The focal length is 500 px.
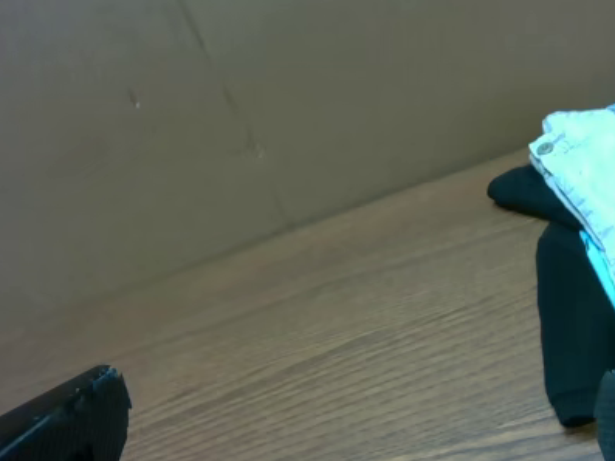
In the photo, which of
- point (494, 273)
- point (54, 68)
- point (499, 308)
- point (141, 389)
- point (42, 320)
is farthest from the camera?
point (42, 320)

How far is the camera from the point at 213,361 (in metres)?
0.477

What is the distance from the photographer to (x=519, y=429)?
0.281 metres

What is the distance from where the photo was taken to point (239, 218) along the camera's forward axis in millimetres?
662

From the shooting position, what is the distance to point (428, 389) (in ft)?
1.106

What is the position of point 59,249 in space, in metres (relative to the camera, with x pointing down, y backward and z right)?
(0.025, -0.694, -0.321)

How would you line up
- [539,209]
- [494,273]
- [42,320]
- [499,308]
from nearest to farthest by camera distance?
[499,308] → [494,273] → [539,209] → [42,320]

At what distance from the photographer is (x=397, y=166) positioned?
616 millimetres

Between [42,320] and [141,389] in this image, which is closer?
[141,389]

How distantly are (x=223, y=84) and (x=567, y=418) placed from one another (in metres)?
0.470

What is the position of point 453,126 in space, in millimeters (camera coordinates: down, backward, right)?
(-126, -587, 176)

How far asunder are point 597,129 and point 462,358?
263 millimetres

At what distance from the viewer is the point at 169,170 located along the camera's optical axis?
62.8 cm

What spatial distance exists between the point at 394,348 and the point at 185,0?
0.406 metres

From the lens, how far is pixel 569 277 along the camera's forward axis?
351mm

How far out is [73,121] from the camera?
59.8cm

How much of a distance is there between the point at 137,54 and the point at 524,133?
0.456 metres

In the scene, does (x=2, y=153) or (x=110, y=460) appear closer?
(x=110, y=460)

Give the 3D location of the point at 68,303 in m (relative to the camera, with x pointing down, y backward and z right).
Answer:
(0.102, -0.742, -0.330)

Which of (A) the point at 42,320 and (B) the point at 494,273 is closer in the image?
(B) the point at 494,273

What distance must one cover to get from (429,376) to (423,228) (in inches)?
8.32

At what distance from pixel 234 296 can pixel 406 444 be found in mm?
304

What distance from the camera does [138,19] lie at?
0.537 meters
